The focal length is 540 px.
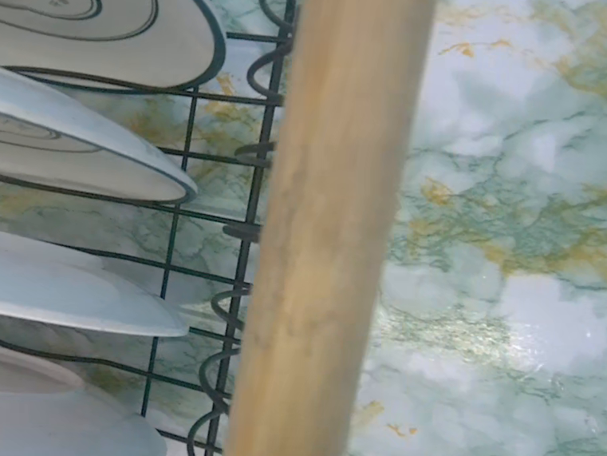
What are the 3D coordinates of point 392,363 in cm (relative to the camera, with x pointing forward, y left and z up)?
(27.9, -4.1, -6.4)

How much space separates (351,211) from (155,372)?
23.1cm

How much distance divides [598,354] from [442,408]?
69 mm

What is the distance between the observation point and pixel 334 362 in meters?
0.079

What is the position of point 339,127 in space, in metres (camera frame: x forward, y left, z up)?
(0.078, -0.004, 0.013)

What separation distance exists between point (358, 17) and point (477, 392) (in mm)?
236

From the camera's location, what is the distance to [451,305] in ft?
0.915

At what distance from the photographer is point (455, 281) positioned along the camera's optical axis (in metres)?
0.279

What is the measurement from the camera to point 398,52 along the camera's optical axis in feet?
0.258

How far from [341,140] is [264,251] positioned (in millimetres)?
18

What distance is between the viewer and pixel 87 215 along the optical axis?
280mm

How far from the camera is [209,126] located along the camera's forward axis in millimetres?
280

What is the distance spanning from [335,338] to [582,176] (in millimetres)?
233

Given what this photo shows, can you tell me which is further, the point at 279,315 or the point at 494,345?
the point at 494,345

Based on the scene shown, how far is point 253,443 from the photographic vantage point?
8.0 cm

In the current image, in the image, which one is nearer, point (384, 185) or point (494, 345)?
point (384, 185)

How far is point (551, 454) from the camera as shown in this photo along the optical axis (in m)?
0.278

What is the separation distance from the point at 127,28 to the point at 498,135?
173 mm

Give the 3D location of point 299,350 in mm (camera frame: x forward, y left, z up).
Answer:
(78, 1, -17)

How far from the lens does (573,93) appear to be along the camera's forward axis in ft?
0.917

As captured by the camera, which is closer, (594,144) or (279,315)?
(279,315)
